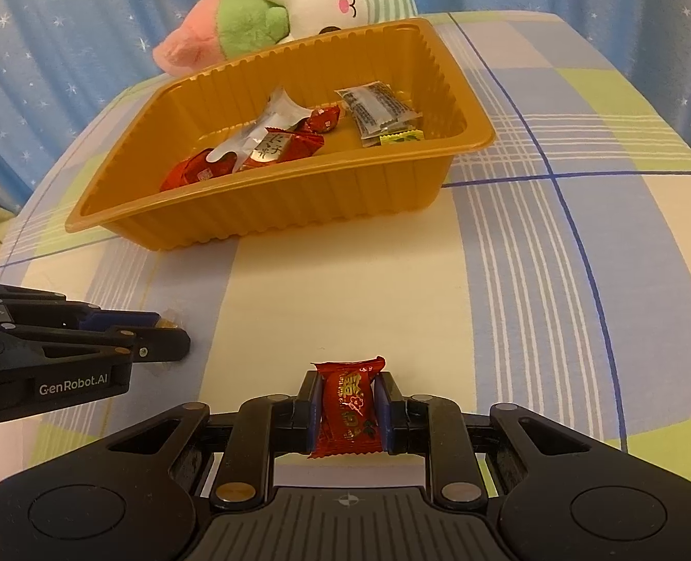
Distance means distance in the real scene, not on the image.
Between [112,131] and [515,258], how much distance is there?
0.570m

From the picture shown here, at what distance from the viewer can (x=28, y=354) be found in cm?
10.1

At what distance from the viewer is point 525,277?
197mm

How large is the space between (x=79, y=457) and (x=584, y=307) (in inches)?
8.56

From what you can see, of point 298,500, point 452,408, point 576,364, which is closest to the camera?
point 298,500

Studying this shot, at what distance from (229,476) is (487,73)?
39.5 cm

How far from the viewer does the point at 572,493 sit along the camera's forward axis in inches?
1.96

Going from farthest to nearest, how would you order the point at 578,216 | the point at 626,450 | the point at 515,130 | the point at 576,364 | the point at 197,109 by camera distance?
the point at 197,109, the point at 515,130, the point at 578,216, the point at 576,364, the point at 626,450

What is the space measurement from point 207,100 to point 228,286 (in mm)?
217

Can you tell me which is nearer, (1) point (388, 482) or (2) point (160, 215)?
(1) point (388, 482)

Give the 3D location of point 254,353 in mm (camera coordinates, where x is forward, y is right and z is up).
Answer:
(209, -51, -40)

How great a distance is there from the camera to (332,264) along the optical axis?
23.2cm

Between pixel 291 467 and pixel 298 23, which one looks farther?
pixel 298 23

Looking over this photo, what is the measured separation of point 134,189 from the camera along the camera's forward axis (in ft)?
0.899

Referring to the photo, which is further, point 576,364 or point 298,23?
point 298,23

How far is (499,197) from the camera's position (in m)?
0.234

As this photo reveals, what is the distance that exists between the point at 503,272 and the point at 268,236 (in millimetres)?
153

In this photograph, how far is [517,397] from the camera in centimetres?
16.2

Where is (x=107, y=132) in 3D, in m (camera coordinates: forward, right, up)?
(0.484, -0.369, 0.233)

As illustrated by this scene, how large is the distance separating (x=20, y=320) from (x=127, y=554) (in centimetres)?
18.3

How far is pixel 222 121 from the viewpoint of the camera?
35.4cm

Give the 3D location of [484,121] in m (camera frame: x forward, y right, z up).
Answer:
(0.175, 0.070, 0.081)

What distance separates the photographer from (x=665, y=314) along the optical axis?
0.523 feet
